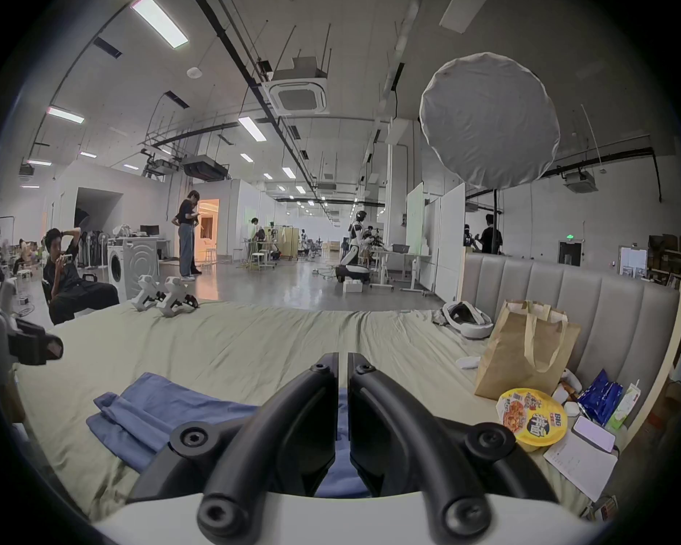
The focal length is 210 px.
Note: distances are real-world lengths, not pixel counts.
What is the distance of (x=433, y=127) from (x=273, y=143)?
6.638 metres

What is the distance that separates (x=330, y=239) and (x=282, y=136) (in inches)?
147.94

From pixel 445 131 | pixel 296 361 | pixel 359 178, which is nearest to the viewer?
pixel 296 361

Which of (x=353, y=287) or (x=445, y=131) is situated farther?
(x=353, y=287)

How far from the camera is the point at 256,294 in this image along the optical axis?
10.384 ft

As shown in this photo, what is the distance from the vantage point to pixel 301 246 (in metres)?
7.029

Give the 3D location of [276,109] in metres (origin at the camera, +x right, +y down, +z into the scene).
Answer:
(-1.188, -2.963, 2.894)

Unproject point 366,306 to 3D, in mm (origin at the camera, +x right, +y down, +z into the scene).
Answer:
(358, 484, 2857)

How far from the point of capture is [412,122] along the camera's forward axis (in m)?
5.249

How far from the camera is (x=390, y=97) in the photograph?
3443 millimetres

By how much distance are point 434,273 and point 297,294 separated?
244.8cm

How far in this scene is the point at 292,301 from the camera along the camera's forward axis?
2924 millimetres

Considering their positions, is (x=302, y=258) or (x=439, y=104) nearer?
(x=439, y=104)

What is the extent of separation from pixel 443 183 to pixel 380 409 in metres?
7.706

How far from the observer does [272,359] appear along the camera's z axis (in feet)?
1.846

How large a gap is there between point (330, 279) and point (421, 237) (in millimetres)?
2240

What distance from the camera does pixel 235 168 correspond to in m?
6.489

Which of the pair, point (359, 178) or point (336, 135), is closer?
point (336, 135)

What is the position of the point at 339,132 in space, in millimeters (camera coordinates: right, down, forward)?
(-43, -4629, 5831)

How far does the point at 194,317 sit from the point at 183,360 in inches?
14.98

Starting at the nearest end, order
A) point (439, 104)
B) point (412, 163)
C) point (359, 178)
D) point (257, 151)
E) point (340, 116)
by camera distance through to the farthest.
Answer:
point (439, 104), point (340, 116), point (412, 163), point (257, 151), point (359, 178)

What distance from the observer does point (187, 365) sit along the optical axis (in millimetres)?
442

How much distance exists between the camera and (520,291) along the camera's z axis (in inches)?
24.23
